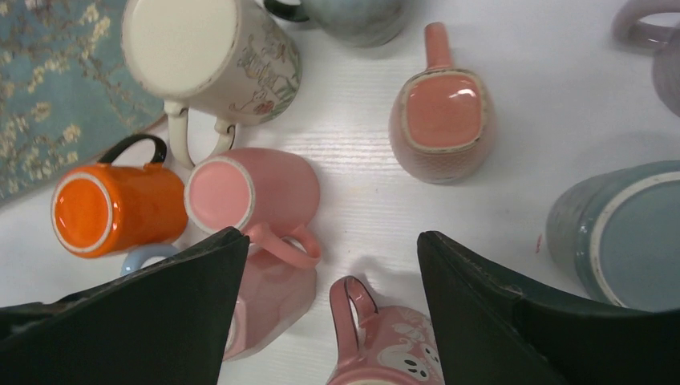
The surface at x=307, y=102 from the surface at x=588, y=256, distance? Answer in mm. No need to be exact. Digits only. 251
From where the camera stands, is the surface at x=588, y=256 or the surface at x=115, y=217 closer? surface at x=588, y=256
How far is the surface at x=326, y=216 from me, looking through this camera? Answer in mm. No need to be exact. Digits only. 328
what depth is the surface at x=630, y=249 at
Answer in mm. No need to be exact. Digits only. 192
